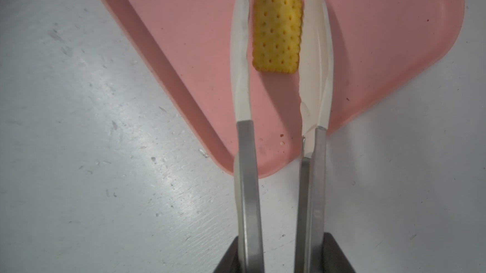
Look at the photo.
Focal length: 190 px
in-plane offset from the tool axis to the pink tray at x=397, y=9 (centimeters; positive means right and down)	10, -11
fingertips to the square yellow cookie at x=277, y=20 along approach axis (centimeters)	8
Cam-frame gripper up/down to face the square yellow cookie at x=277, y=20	up
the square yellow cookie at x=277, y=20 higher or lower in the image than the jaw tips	higher
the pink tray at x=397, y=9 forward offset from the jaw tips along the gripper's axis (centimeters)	12
